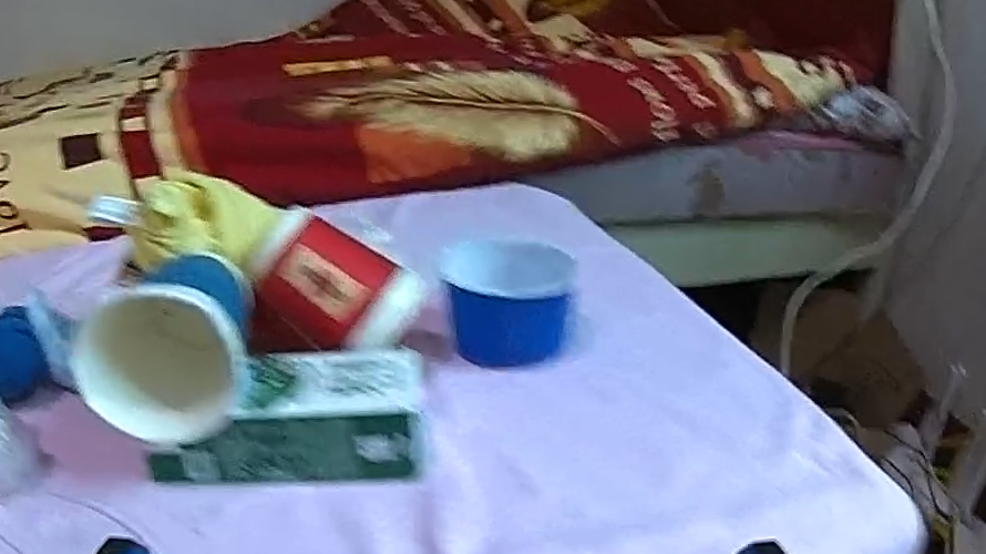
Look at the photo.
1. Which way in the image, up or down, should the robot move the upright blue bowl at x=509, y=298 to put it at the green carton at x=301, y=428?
down
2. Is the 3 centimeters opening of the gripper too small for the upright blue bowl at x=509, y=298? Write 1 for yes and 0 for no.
1
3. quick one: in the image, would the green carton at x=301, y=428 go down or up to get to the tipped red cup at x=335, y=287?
up
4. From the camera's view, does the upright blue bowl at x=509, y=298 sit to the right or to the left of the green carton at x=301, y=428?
right
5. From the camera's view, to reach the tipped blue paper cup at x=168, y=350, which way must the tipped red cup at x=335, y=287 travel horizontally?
left
